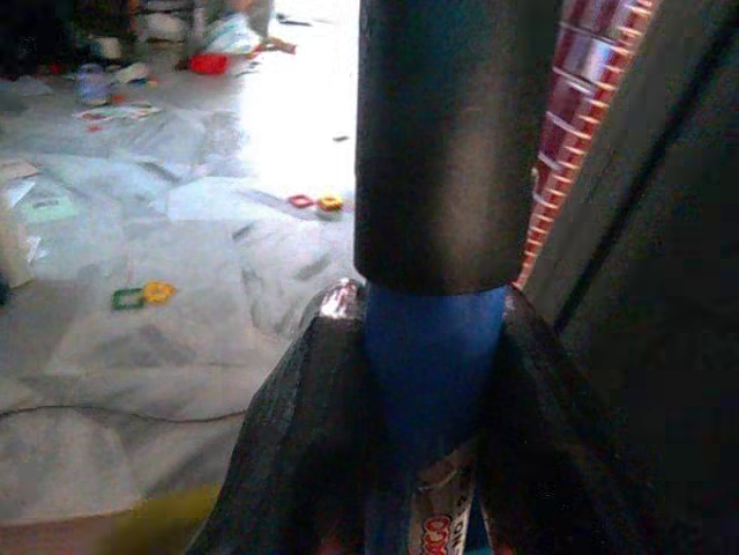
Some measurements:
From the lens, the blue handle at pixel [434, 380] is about 6.6 cm away.
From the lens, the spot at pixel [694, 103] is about 53.0 cm away.
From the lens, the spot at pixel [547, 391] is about 6.2 cm away.
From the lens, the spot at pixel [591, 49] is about 55.0 cm away.
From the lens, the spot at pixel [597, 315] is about 71.3 cm away.
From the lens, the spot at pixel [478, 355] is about 6.6 cm away.
